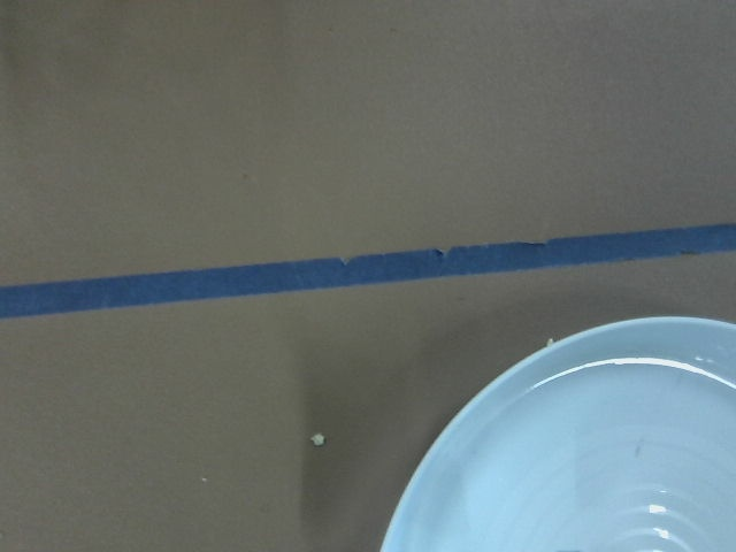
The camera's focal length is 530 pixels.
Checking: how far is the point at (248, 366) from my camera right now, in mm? Relative to the camera, the point at (248, 366) sits at a depth of 167 mm.
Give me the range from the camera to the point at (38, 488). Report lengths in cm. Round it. From the viewpoint of this photo, the point at (38, 488) is 16 cm away.
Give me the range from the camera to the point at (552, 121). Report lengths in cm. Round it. The point at (552, 121) sits 18 cm from the camera.
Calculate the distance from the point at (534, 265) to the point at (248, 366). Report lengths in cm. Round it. Straight-line distance, the point at (534, 265) to the point at (248, 366): 10 cm.
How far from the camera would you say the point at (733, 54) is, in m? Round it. From where the picture was taken, the point at (733, 54) is about 0.19 m away.
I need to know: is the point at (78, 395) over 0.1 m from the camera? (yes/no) yes
